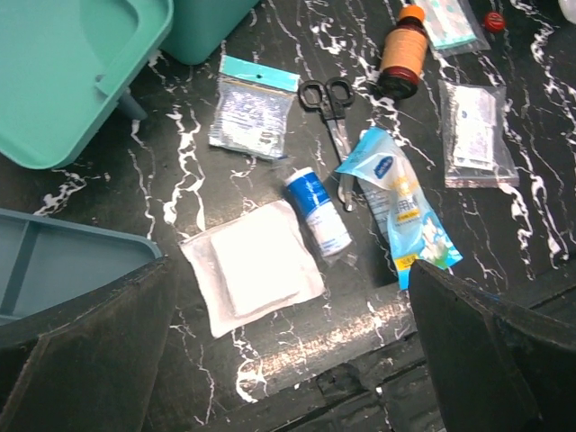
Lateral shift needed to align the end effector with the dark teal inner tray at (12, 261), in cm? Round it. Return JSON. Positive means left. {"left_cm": 23}
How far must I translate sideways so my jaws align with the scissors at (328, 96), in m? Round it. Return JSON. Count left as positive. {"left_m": -0.03}
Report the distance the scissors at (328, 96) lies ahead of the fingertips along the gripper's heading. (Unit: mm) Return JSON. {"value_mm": 285}
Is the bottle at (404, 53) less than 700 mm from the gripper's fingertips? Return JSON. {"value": true}
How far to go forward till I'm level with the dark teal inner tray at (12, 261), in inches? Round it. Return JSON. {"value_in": 4}
